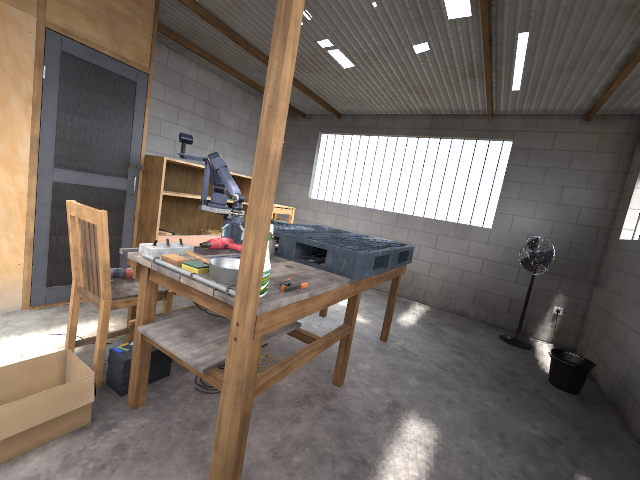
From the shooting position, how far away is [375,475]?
132.3 cm

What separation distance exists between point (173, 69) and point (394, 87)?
2630 mm

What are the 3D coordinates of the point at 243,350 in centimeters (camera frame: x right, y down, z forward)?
(-24.4, 35.3, 95.1)

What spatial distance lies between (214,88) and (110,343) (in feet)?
11.383

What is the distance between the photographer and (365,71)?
3.178 meters

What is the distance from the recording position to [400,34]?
2.428 m

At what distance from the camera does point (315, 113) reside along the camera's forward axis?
499.5cm

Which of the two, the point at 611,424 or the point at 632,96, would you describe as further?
the point at 632,96

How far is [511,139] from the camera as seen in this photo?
11.895 ft

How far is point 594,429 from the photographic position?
76.72 inches

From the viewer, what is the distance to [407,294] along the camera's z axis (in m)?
4.297

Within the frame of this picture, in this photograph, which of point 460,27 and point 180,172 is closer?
point 460,27

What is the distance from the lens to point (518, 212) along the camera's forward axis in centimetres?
360.1

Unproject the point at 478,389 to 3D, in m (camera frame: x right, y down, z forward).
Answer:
(1.167, 1.101, 2.190)

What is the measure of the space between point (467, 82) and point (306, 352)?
10.155 ft

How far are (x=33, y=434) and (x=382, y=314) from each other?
9.676 ft

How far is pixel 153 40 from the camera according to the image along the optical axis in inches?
99.80

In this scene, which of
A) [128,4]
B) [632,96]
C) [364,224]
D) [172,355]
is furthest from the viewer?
[364,224]

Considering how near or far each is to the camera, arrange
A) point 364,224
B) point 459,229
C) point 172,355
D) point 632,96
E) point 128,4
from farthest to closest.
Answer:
point 364,224 > point 459,229 > point 632,96 > point 128,4 > point 172,355

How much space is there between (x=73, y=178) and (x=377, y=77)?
9.870 ft

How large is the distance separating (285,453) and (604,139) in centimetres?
423.7

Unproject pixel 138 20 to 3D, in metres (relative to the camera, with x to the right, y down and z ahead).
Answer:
(-1.477, -1.786, 2.421)

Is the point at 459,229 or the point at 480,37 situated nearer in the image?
the point at 480,37
